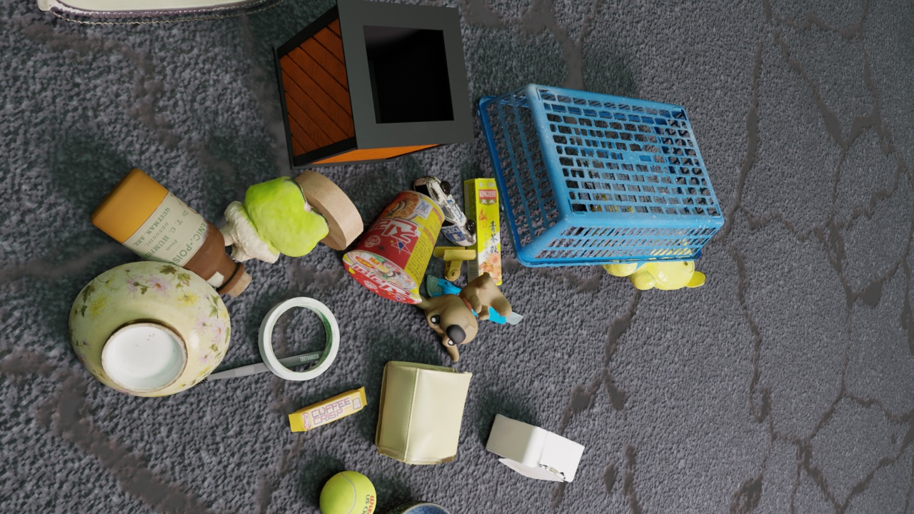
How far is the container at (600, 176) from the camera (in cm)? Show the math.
Endpoints: (494, 174), (708, 174)
Physical span: about 30.5 cm
Span in the image = 708 - 494 = 214 px
Focal length: about 660 px
Depth = focal length * physical span / span in the image = 660 * 30.5 / 214 = 94.1 cm
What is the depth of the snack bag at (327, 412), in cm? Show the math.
Endpoints: (289, 425), (365, 396)
Physical span: about 9.7 cm
Span in the image = sqrt((365 - 289)^2 + (425 - 396)^2) = 81 px
Depth = focal length * physical span / span in the image = 660 * 9.7 / 81 = 79.0 cm
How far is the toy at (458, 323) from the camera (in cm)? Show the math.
Endpoints: (435, 332), (500, 289)
Physical span: about 9.9 cm
Span in the image = sqrt((500 - 435)^2 + (332 - 289)^2) = 78 px
Depth = focal length * physical span / span in the image = 660 * 9.9 / 78 = 83.8 cm
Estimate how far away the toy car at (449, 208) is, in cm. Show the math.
Endpoints: (423, 176), (469, 246)
Physical span: about 10.9 cm
Span in the image = sqrt((469 - 423)^2 + (246 - 176)^2) = 84 px
Depth = focal length * physical span / span in the image = 660 * 10.9 / 84 = 85.6 cm
